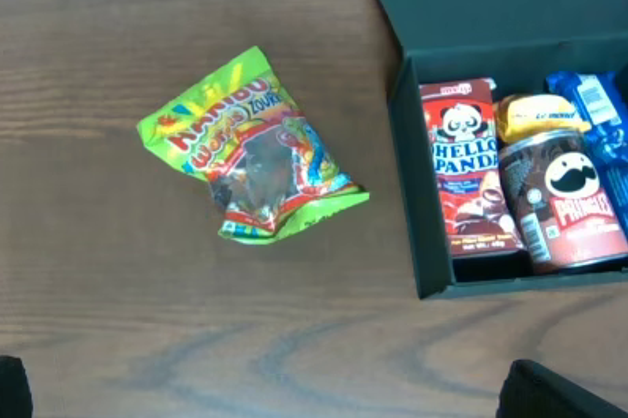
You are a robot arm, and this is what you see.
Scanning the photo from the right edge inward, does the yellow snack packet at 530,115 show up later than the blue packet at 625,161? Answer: yes
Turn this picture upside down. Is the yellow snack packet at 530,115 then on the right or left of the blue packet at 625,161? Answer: right
